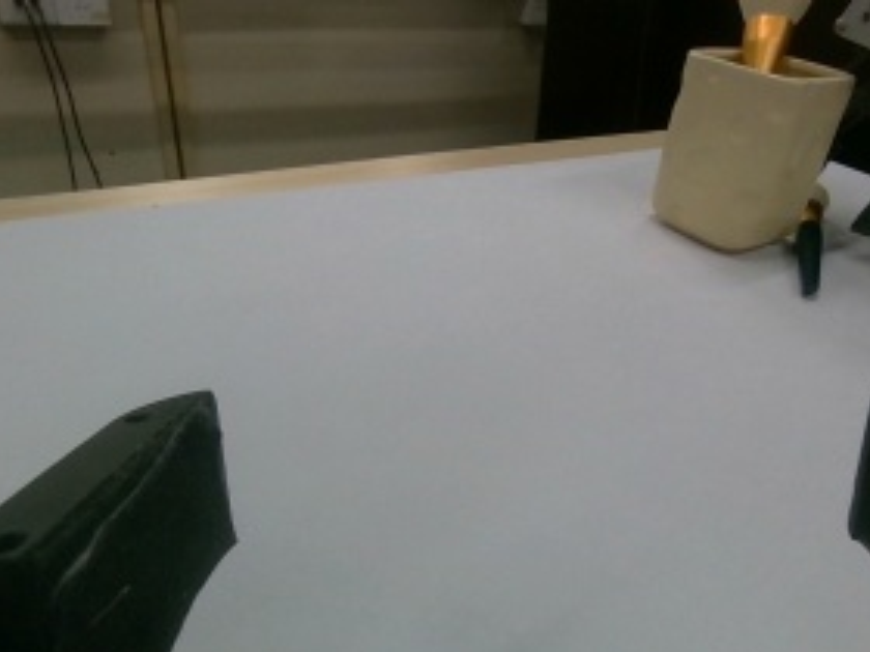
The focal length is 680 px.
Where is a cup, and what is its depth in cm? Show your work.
Position in the image: (753, 122)
Endpoints: (721, 250), (769, 73)
Apparent size = sqrt((769 - 721)**2 + (250 - 73)**2) = 183 px
True size ~ 10.5 cm
Distance = focal length * true size / apparent size = 680 * 10.5 / 183 = 39.0 cm
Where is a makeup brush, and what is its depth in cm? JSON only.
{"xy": [765, 38], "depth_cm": 42.3}
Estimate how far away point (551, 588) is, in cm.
20.7
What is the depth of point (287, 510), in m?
0.221
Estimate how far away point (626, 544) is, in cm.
22.5
